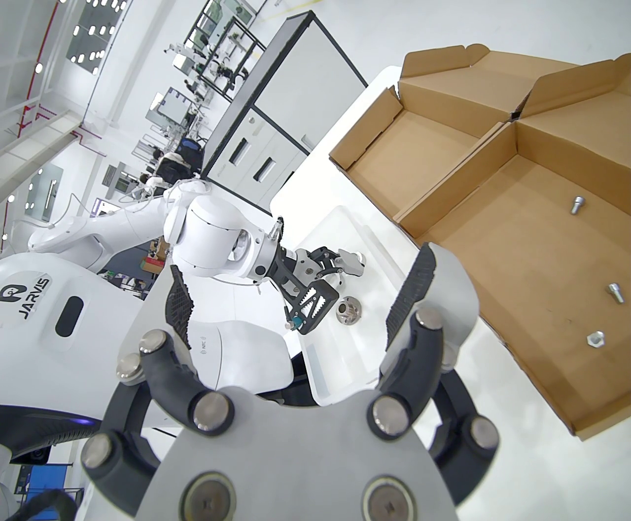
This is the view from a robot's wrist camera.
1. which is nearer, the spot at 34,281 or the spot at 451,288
Of the spot at 451,288 and the spot at 34,281, the one nearer the lens is the spot at 451,288.
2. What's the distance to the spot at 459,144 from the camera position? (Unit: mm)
Looking through the camera, the spot at 459,144 is about 421 millimeters away.
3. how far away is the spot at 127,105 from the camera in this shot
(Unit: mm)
Along the camera's viewing axis, the spot at 127,105 is 4924 millimeters out.
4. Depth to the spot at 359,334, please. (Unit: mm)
In this image, the depth of the spot at 359,334 is roughly 436 millimeters.
